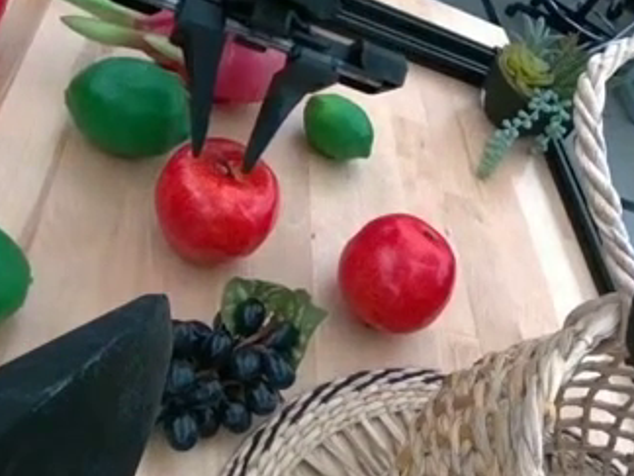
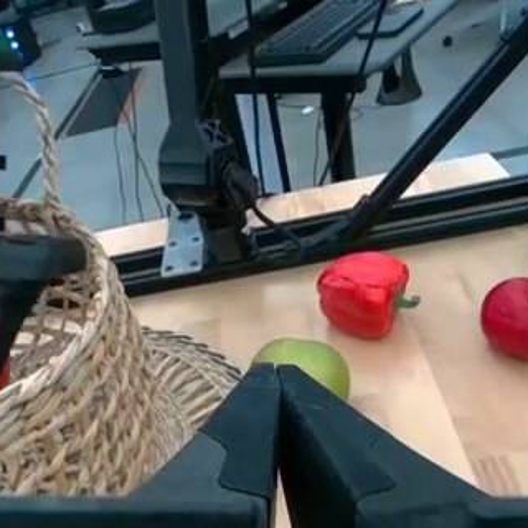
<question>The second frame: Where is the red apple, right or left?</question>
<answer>Right</answer>
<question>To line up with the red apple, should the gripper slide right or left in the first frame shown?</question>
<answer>Left</answer>
